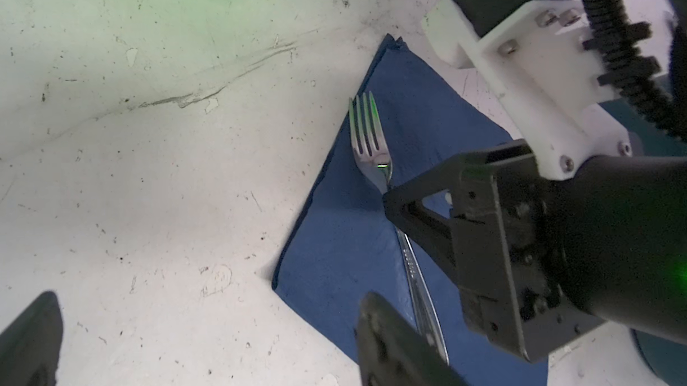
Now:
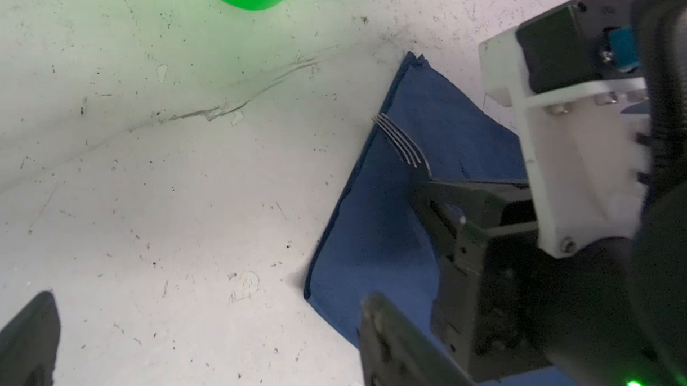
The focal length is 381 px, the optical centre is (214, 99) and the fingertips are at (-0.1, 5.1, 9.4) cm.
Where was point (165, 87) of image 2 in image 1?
[134, 72]
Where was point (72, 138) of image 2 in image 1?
[33, 127]
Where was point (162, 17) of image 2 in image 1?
out of view
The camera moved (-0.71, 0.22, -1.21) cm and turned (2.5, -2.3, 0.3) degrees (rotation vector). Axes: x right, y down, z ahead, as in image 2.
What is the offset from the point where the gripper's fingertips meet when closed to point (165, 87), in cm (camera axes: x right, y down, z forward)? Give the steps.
Match in image 1: (134, 72)
Lens distortion: small
Corrected for the turn = (134, 72) rotated by (-2.5, 2.3, -0.3) degrees = (150, 89)
Parallax in x = 150 - 165 = -15 px
Pixels from centre = 150 - 214 = -64 px
Depth = (focal length * move right - pixels from centre * move ahead) / parallax = (381 * (-0.71) - (-64) * (-1.21)) / (-15) = (-270.51 - 77.44) / (-15) = -347.95 / (-15) = 23.2 cm
Right of the camera = (x - centre x) * depth / focal length = (165 - 214) * 23.2 / 381 = -3.0 cm
Down from the camera = (y - centre y) * depth / focal length = (87 - 99) * 23.2 / 381 = -0.7 cm
Offset = (right, down, depth) - fingertips = (-3.0, -0.7, 23.2) - (-0.1, 5.1, 9.4) = (-2.9, -5.8, 13.8) cm
Between the fingers? no
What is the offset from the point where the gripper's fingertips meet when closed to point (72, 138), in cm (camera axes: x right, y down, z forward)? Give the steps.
Match in image 1: (33, 127)
Lens distortion: small
Corrected for the turn = (33, 127) rotated by (-2.5, 2.3, -0.3) degrees = (51, 144)
Parallax in x = 51 - 72 = -21 px
Pixels from centre = 51 - 214 = -163 px
Depth = (focal length * move right - pixels from centre * move ahead) / parallax = (381 * (-0.71) - (-163) * (-1.21)) / (-21) = (-270.51 - 197.23) / (-21) = -467.74 / (-21) = 22.3 cm
Right of the camera = (x - centre x) * depth / focal length = (72 - 214) * 22.3 / 381 = -8.3 cm
Down from the camera = (y - centre y) * depth / focal length = (138 - 99) * 22.3 / 381 = 2.3 cm
Offset = (right, down, depth) - fingertips = (-8.3, 2.3, 22.3) - (-0.1, 5.1, 9.4) = (-8.2, -2.8, 12.9) cm
Between the fingers? no
